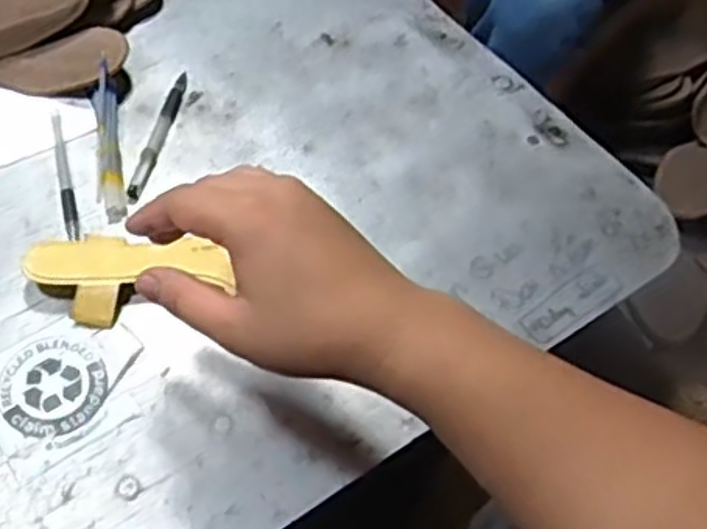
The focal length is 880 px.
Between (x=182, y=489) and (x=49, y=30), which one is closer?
(x=182, y=489)

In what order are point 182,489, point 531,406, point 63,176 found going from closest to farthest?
point 531,406 < point 182,489 < point 63,176

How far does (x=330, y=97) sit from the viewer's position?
73.6cm

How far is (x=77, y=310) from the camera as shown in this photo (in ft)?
1.924

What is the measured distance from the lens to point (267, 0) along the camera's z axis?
31.27 inches

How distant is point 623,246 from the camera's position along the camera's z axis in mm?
670

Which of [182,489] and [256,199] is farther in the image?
[182,489]

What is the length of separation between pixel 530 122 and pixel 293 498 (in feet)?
1.214

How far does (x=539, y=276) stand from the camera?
65.5 cm

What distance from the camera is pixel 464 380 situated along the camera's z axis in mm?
425

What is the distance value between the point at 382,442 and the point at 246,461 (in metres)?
0.087

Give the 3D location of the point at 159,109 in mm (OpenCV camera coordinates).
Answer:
(-158, -126, 701)

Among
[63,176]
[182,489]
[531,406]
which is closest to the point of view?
[531,406]

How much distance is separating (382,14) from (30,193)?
349mm

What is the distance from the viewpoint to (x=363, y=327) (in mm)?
431

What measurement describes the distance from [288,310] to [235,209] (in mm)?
57

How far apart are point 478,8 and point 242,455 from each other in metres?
0.524

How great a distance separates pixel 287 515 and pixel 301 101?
0.347 meters

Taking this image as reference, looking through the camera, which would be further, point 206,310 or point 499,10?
point 499,10

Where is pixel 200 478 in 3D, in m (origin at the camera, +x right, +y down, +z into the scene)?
(-0.096, 0.134, 0.544)

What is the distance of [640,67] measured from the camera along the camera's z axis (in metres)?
1.061

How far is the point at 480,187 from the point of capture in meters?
0.699

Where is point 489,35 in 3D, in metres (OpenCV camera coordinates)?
(0.131, -0.224, 0.868)
